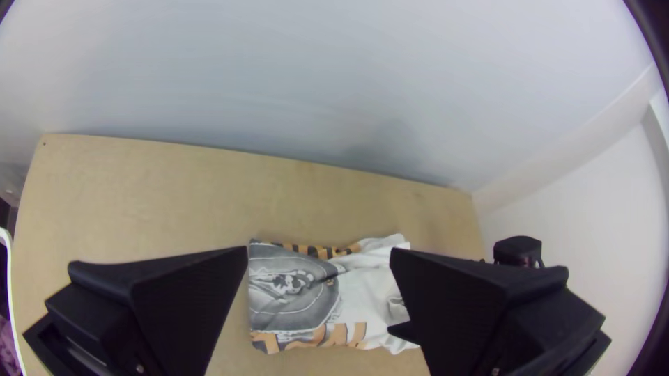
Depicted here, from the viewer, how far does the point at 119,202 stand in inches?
11.19

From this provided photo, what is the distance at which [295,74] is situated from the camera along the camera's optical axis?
317 millimetres

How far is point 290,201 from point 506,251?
34.9 centimetres

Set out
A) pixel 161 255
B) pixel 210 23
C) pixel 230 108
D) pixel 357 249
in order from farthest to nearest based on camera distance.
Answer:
pixel 357 249, pixel 230 108, pixel 161 255, pixel 210 23

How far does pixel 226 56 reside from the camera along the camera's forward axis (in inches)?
10.44

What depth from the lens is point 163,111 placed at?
321 mm

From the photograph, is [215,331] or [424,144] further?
[424,144]

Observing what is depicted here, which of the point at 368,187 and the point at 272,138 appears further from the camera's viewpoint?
the point at 368,187

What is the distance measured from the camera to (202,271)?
6.9 cm

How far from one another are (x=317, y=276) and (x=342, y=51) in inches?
12.28

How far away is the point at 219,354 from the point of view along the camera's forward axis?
0.879 ft

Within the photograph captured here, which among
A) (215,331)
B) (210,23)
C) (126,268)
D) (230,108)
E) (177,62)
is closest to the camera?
(126,268)

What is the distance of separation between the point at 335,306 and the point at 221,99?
1.142 ft

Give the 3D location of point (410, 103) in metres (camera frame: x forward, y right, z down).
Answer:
(0.396, 0.169, -0.163)

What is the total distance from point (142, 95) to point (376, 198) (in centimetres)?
48.8

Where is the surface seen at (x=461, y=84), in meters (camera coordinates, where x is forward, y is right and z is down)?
(0.346, 0.260, -0.195)

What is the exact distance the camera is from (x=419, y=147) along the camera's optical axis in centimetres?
53.8

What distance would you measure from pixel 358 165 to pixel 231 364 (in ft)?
1.624

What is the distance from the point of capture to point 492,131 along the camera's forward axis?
0.489m

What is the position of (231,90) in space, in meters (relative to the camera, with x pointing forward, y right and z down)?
(0.322, -0.130, -0.153)

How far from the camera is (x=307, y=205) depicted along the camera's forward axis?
1.411 feet

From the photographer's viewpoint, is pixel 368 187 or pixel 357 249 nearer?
pixel 357 249

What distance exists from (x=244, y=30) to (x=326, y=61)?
0.401 feet
